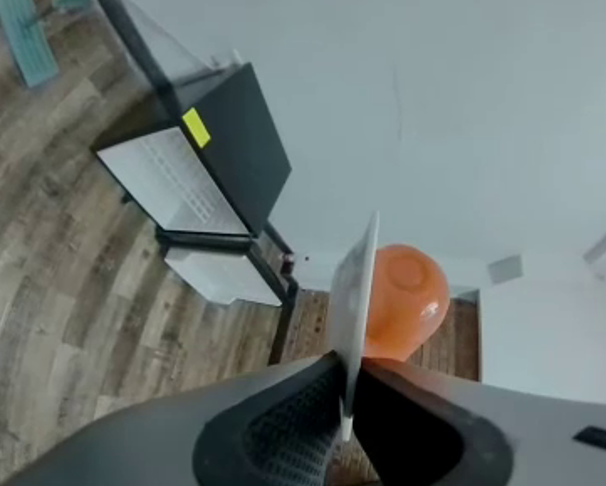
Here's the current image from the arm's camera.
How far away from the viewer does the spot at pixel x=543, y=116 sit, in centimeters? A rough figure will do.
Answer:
53cm
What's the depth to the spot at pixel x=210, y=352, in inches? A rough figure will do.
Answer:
49in
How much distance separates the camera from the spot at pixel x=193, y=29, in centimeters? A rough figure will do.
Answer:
61cm
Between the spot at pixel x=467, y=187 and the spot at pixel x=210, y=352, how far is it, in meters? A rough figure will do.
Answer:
1.44m
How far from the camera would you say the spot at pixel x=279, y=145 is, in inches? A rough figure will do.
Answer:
34in
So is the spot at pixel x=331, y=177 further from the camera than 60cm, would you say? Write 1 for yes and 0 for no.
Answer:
1
